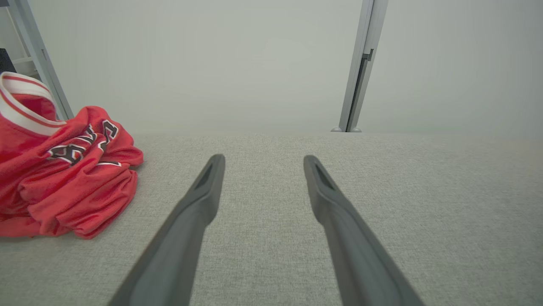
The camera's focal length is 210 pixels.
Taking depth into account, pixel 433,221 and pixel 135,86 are 0.855 metres apart.
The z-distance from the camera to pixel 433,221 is 0.233 metres.
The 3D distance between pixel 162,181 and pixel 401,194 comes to 0.329 metres.
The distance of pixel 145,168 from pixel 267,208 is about 0.214 metres.
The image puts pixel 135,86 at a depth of 0.706 metres.
